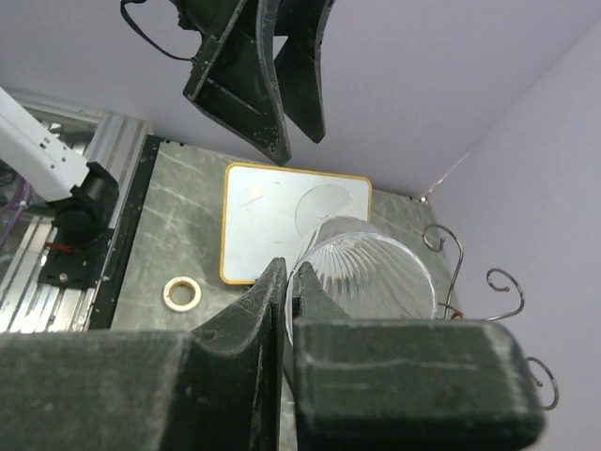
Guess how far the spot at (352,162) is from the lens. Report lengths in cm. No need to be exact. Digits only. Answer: 92
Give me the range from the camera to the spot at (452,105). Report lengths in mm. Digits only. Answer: 783
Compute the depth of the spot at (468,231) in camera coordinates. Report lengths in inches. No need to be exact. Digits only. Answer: 34
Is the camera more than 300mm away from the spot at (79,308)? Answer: Yes
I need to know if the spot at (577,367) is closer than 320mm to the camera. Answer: No
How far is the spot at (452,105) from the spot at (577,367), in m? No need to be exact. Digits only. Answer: 0.54
